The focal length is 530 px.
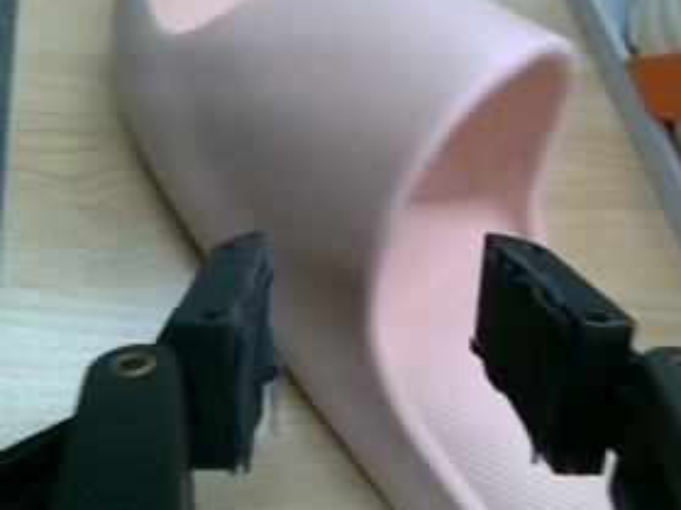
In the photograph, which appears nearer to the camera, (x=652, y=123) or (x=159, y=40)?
(x=159, y=40)

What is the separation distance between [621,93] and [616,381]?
0.258 m

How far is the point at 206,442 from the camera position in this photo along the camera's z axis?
0.250 ft

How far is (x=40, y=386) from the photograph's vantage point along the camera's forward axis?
0.131 meters

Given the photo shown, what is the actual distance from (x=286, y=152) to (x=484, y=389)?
0.356 feet

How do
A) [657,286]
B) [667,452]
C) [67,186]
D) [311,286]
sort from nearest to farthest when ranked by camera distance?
1. [667,452]
2. [311,286]
3. [67,186]
4. [657,286]

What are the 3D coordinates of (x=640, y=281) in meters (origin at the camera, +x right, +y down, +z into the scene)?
(0.132, 0.012, 0.238)

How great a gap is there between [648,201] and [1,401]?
27.9 cm

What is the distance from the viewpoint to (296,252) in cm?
13.3

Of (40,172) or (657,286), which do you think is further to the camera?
(657,286)

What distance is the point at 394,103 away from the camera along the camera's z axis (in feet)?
0.394

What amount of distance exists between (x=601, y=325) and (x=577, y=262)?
0.548 feet

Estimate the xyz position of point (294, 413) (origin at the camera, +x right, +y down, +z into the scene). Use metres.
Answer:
(-0.014, 0.046, 0.153)

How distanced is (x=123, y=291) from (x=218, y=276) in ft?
0.248

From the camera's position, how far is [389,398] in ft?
0.447

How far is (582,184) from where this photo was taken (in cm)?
25.0

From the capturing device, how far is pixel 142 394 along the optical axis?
0.063m

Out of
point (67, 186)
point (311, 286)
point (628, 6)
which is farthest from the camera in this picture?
point (628, 6)

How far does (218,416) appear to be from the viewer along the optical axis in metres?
0.075

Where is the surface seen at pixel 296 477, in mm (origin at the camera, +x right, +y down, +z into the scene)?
(-12, 62, 146)

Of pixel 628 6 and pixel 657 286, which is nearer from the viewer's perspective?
pixel 657 286

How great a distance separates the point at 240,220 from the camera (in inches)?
5.26
